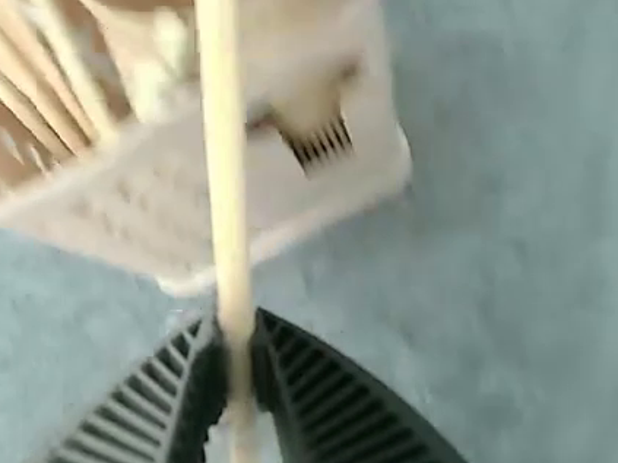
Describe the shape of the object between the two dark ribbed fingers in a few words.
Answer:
Long, thin and straight
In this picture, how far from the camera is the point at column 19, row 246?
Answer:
0.294 m
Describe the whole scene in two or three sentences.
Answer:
Two dark, ribbed gripper fingers reach in from the bottom of the view, with a long, pale stick between them. Behind it, at the upper left, is a whitish container holding several similar light sticks, with a dark comb-like patch on its side. The surface below is a mottled blue-grey, and the picture is rather blurry.
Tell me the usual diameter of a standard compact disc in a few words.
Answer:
About 12 centimetres
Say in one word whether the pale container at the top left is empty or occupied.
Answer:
Occupied
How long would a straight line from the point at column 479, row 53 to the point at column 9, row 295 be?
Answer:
0.230 m
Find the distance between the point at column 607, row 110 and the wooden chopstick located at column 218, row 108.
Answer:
0.223 m
